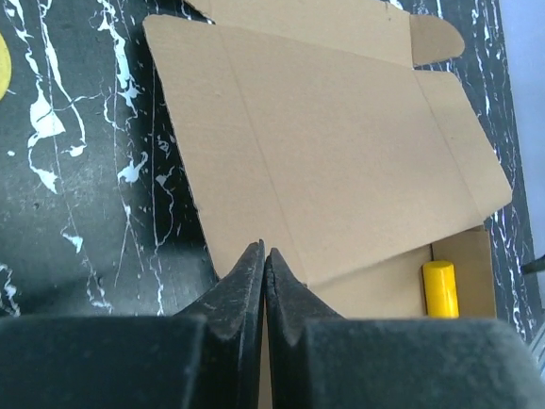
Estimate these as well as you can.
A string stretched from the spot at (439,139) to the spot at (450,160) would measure 0.023 meters.
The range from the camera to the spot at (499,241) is 0.545 meters.
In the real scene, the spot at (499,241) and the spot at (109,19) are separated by 0.568 meters, point to point.
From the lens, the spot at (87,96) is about 0.194 meters away.
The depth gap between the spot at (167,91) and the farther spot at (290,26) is 0.102 meters.
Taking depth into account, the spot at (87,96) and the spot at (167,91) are 0.045 meters apart.
